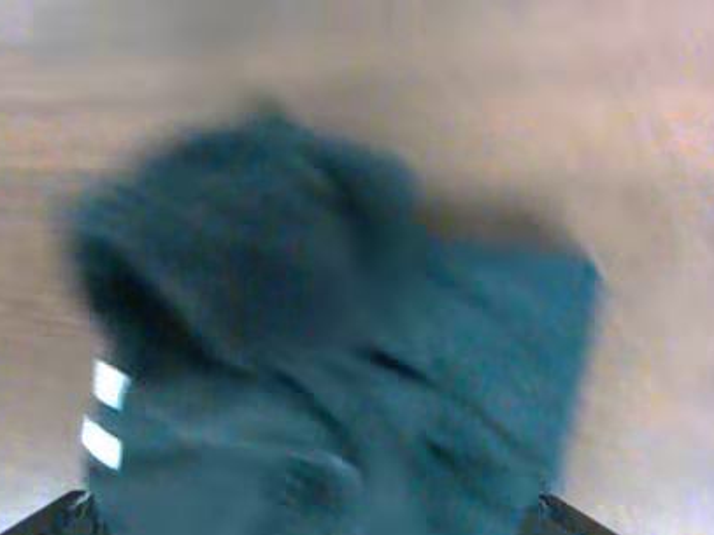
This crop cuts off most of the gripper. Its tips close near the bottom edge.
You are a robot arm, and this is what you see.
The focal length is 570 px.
what depth is the dark cloth near (346, 351) at
a: 35 centimeters
b: 20 centimeters
c: 7 centimeters
d: 12 centimeters
b: 20 centimeters
Is it a move to the right to line the TCP up with the dark cloth near (346, 351)?
a: No
b: Yes
b: Yes
